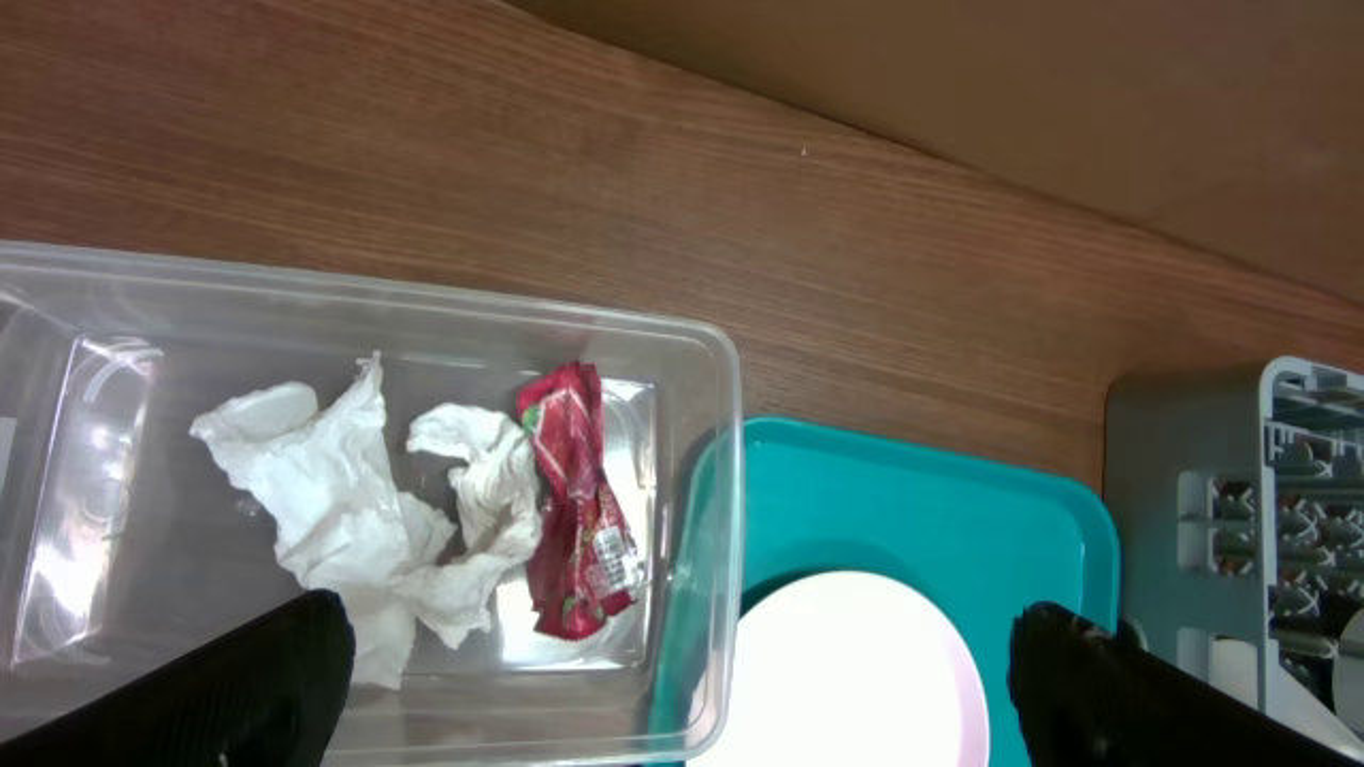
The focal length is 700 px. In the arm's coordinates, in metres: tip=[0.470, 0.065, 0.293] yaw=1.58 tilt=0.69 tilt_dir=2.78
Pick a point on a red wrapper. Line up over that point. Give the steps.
Red wrapper: pixel (580, 572)
Spot straight below the gripper: (534, 541)
Offset right in the picture ≈ 0.024 m
Offset up in the picture ≈ -0.014 m
Picture right, in the arm's axes = (cos(yaw), sin(yaw)) = (cos(1.58), sin(1.58)) = (-0.009, 1.000)
Picture up, in the arm's axes = (-sin(yaw), cos(yaw)) = (-1.000, -0.009)
Move = offset right × picture right + offset up × picture up = 0.024 × (-0.009, 1.000) + (-0.014) × (-1.000, -0.009) = (0.014, 0.024) m
New position = tip + move = (0.470, 0.065) + (0.014, 0.024) = (0.484, 0.089) m
Length of the move = √(0.014² + 0.024²) = 0.028 m
Lined up before the move (within 0.02 m)? 0.028 ≥ 0.02, so no
